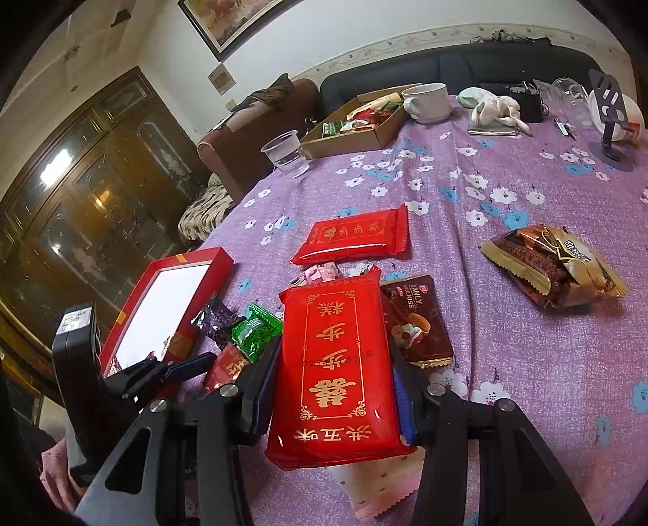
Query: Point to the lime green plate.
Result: No lime green plate visible.
Query: Is the spot at pixel [195, 395] in excess of 10 centimetres from the lens?
Result: Yes.
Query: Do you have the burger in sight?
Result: No.
Query: Is it the brown chocolate packet at [417, 320] or the spot at pixel [195, 330] that's farther from the camera?
Result: The spot at pixel [195, 330].
Query: Which is farther from the spot the photo was taken from, the spot at pixel [474, 251] or the box at [162, 300]?
Result: The box at [162, 300].
Query: Give the pixel coordinates of a purple flower-print cloth.
Result: [506, 364]
